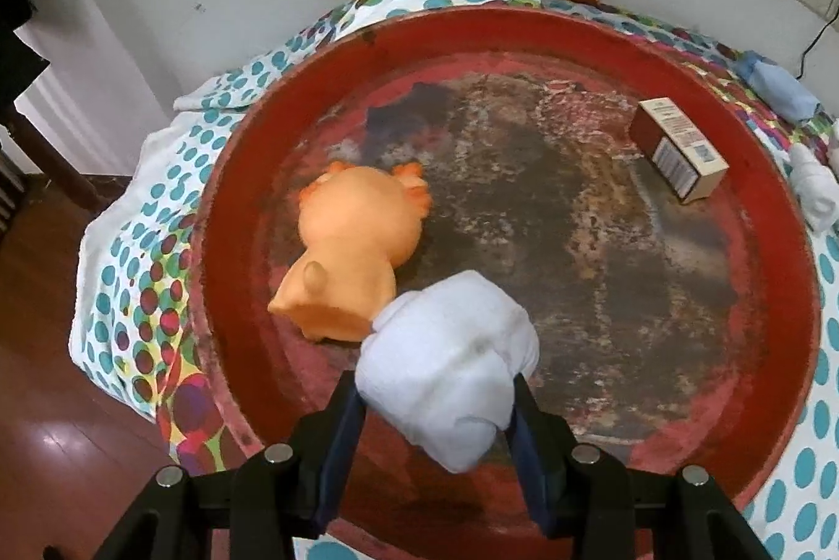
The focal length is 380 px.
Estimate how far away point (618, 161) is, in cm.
20.0
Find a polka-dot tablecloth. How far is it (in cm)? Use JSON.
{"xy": [129, 248], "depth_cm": 32.0}
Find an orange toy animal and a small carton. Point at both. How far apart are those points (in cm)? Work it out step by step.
Orange toy animal: pixel (355, 260), depth ≈ 13.8 cm
Small carton: pixel (679, 155), depth ≈ 17.1 cm
Difference in the image plane ≈ 17.8 cm
Depth difference = 17.1 - 13.8 = 3.3 cm
Distance = √(difference in the image plane² + depth difference²) = √(17.8² + 3.3²) = 18.1 cm
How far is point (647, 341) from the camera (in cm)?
15.6
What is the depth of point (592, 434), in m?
0.14
